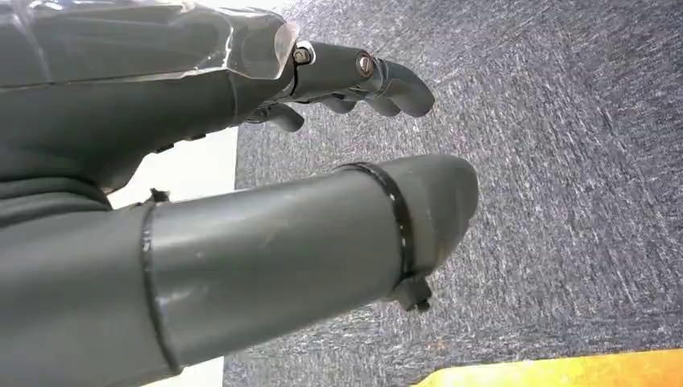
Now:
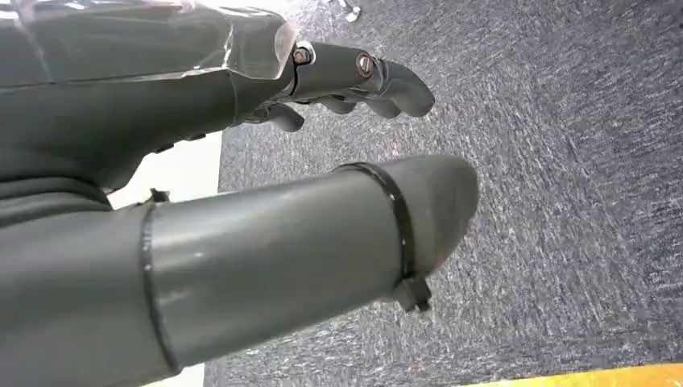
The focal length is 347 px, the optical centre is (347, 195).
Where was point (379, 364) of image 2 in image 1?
[398, 341]
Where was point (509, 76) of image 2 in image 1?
[540, 45]
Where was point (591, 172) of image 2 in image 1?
[629, 145]
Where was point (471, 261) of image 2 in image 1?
[495, 240]
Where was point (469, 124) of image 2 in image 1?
[494, 97]
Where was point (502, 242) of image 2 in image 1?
[528, 220]
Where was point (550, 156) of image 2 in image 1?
[583, 129]
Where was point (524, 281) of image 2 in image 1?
[551, 260]
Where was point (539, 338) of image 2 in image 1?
[566, 318]
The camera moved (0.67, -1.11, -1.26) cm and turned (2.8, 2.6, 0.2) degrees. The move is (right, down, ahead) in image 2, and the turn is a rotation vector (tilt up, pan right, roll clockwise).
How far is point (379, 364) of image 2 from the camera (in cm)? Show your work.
Match in image 1: (398, 341)
Lens distortion: small
Corrected for the turn = (398, 341) rotated by (-2.8, -2.6, -0.2) degrees = (383, 360)
Disparity in x = 383 - 379 = 4 px, too small to triangulate
Depth: about 61.8 cm
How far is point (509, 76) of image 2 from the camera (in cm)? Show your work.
Match in image 1: (540, 45)
Lens distortion: small
Corrected for the turn = (540, 45) rotated by (-2.8, -2.6, -0.2) degrees = (516, 67)
Disparity in y = 67 - 76 = -9 px, too small to triangulate
Depth: about 60.3 cm
